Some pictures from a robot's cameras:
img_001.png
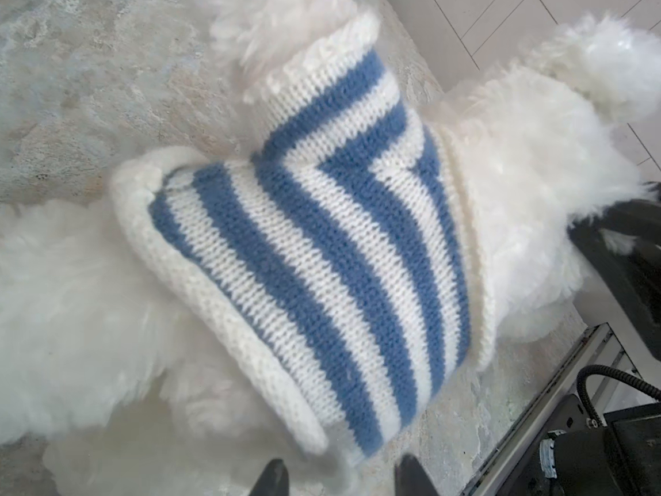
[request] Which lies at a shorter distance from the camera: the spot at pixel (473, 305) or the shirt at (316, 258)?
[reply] shirt at (316, 258)
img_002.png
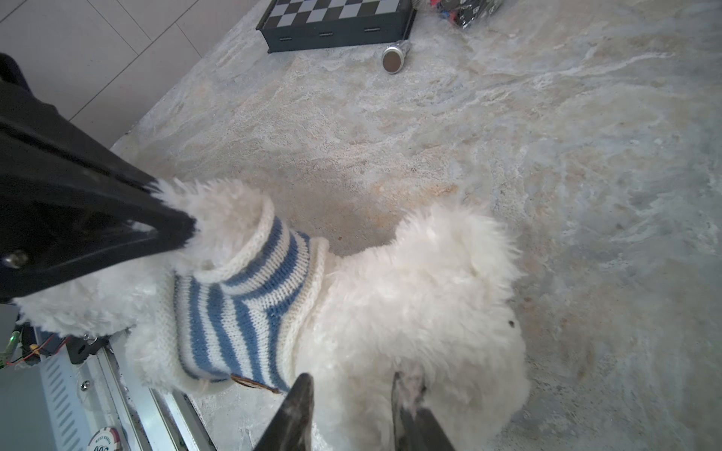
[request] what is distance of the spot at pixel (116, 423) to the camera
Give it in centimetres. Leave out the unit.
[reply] 26.2
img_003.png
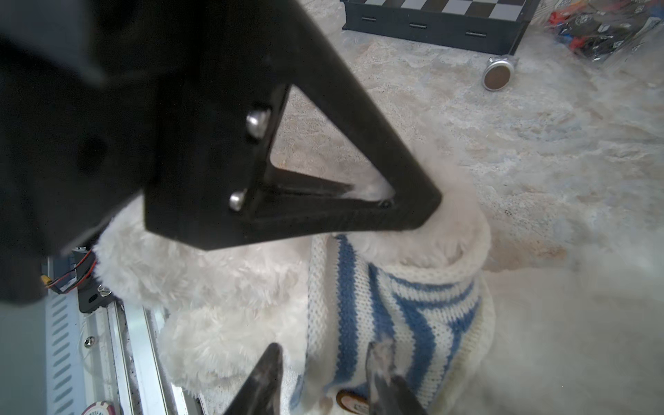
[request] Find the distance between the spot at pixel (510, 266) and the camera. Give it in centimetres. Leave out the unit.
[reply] 20.0
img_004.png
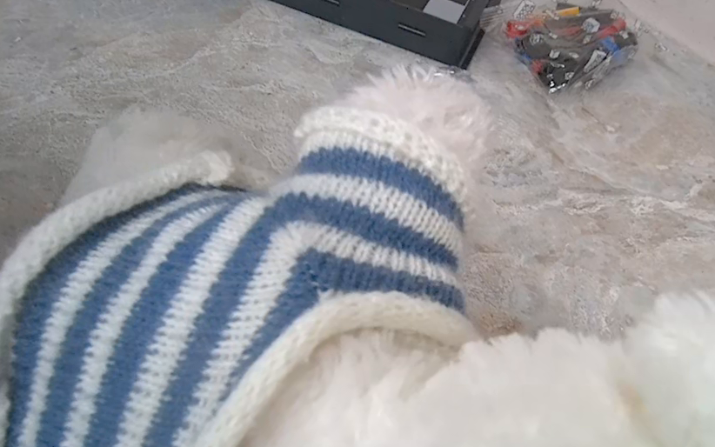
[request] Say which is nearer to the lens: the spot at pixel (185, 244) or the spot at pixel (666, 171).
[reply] spot at pixel (185, 244)
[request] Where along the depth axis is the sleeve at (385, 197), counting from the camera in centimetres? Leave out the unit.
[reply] 14.0
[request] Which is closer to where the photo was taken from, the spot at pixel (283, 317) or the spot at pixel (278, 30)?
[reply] spot at pixel (283, 317)
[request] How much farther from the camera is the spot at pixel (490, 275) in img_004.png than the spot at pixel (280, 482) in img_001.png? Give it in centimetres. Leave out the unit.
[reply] 28.9
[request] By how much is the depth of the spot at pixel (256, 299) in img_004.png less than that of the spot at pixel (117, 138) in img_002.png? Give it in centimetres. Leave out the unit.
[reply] 41.0
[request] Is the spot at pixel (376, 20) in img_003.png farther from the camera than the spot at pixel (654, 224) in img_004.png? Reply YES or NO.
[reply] NO.
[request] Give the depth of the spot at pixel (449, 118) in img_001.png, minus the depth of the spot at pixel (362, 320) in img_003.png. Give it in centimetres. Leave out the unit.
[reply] 4.4
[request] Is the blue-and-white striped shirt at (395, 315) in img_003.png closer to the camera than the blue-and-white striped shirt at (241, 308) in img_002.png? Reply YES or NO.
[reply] YES.
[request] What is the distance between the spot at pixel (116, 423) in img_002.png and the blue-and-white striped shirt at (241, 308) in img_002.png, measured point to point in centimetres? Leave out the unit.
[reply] 27.2
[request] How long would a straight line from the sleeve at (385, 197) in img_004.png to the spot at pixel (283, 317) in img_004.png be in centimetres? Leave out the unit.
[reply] 3.6
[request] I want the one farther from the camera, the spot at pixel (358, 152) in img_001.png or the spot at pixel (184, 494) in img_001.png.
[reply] spot at pixel (184, 494) in img_001.png
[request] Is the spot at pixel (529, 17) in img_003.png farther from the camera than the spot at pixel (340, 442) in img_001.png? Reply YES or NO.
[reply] YES.
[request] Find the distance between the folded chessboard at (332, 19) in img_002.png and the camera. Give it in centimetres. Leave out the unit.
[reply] 36.9
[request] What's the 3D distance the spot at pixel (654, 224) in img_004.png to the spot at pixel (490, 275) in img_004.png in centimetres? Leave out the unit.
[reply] 14.0
